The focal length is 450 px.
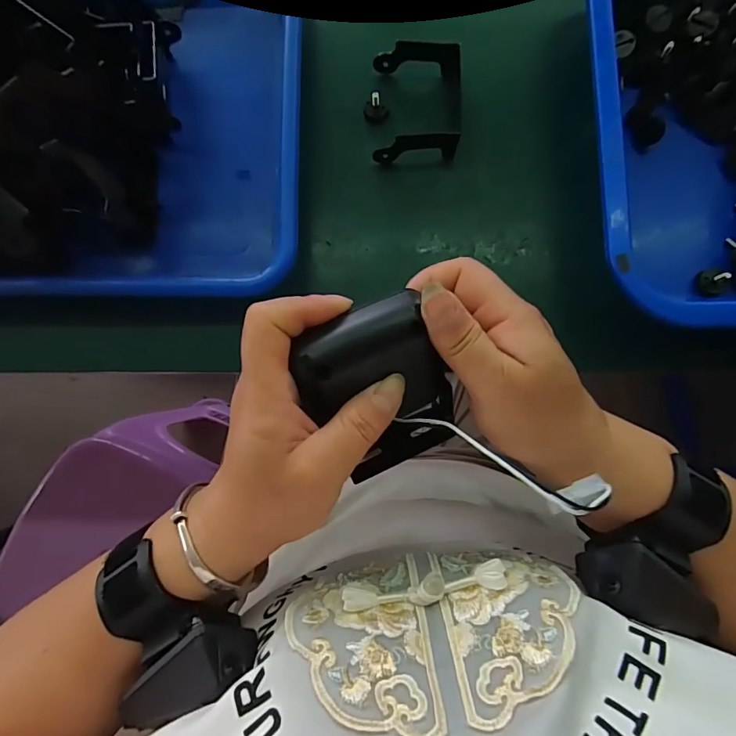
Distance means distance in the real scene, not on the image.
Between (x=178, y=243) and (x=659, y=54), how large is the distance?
32.7 cm

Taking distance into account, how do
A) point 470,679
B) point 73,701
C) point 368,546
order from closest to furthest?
point 470,679 < point 73,701 < point 368,546

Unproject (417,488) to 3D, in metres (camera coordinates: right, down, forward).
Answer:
(0.041, 0.100, 0.372)

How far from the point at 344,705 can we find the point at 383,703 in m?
0.015

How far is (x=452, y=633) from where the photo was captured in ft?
0.636

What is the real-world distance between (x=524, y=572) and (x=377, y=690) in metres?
0.086

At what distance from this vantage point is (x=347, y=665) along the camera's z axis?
18.1cm

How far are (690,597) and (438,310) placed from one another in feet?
0.603

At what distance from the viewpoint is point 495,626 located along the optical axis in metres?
0.191

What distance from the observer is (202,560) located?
0.209 metres

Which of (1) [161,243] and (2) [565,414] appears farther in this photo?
(1) [161,243]

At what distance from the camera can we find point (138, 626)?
8.52 inches

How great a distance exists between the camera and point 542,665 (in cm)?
16.9

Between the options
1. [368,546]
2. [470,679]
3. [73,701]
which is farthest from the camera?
[368,546]

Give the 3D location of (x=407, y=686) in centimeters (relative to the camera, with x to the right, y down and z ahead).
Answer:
(1.6, 12.5, 17.6)

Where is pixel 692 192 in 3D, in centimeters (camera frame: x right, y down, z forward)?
(20.5, -11.1, 28.3)

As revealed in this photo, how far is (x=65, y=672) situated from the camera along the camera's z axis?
0.687 feet

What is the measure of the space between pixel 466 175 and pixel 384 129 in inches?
2.53

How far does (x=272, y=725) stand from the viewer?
16.6 centimetres

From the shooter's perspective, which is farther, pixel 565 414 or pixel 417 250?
pixel 417 250

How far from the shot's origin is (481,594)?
20.4 centimetres

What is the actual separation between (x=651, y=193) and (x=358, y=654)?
12.44 inches

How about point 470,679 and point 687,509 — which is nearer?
point 470,679
